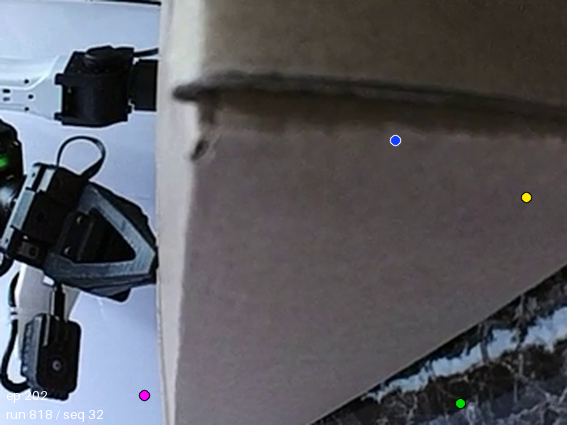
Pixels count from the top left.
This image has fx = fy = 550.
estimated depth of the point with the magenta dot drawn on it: 775 millimeters.
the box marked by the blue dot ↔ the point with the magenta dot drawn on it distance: 810 millimeters.
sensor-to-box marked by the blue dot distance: 47 millimeters.
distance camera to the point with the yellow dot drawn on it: 61 millimeters.
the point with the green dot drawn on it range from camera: 134 millimeters.
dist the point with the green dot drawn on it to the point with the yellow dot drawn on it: 92 millimeters.
